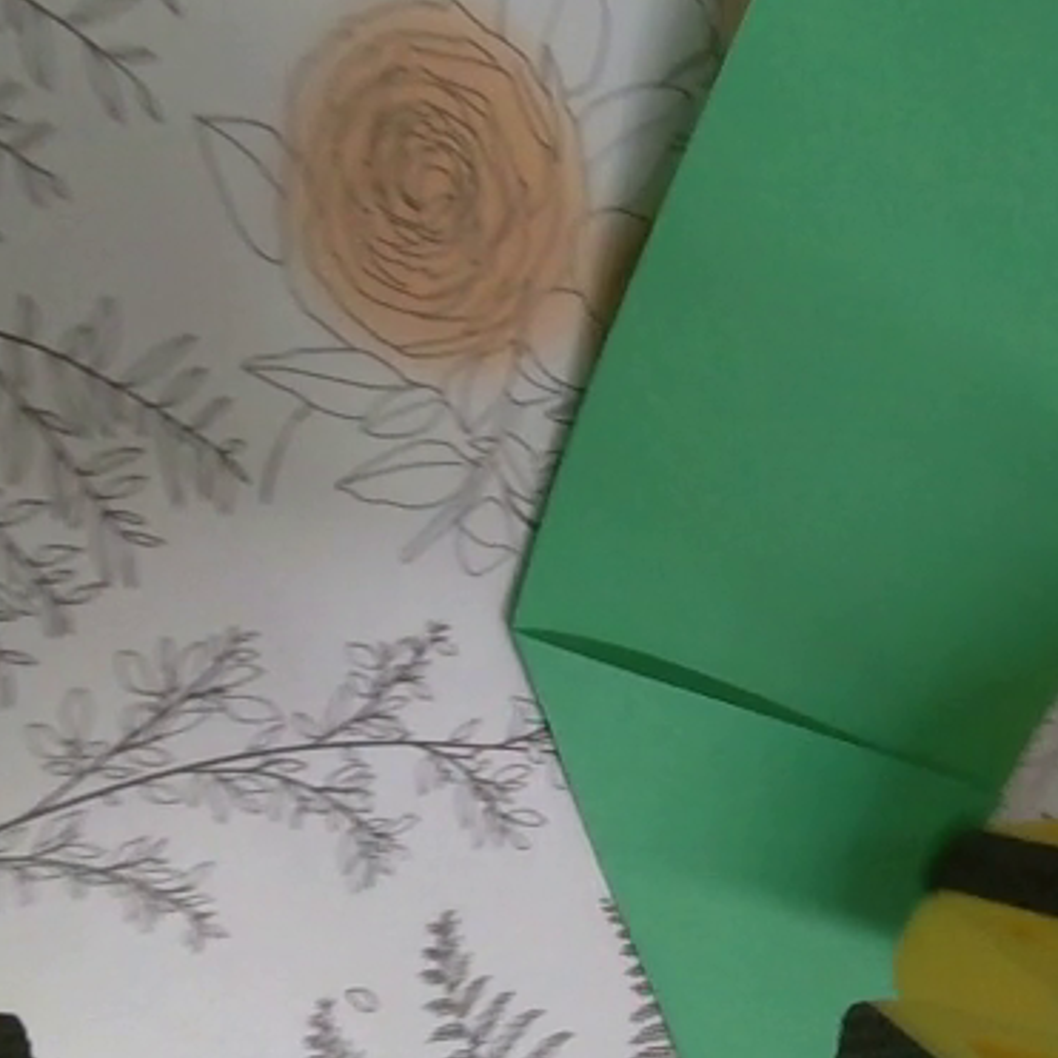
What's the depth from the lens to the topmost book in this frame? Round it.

Topmost book not found.

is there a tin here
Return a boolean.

False

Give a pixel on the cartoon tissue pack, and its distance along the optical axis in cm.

Not in frame.

